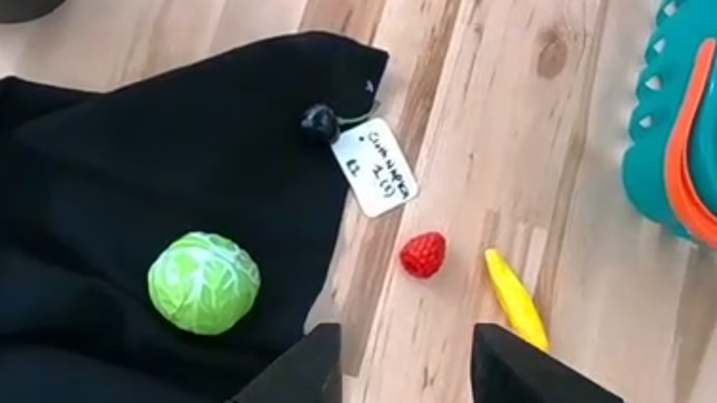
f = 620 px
Which of the lime-green cabbage ball at 202,278 and the paper tag at 377,168 sits nearer to my fingertips?
The lime-green cabbage ball
What distance lies between the yellow pepper at 512,291 and the tips of the gripper?
24.9 cm
